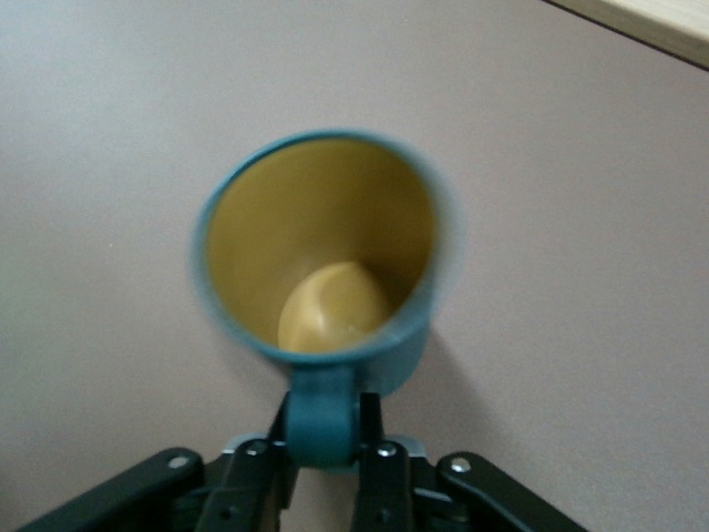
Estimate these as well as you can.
Input: When rendering a z-buffer whose values increase with distance from the camera, which has the larger value, the cup or the handle?
Options: the cup | the handle
Output: the cup
Input: A list sorted from nearest to farthest from the camera puts the cup before the handle. Is that order correct or wrong?
Options: wrong | correct
Output: wrong
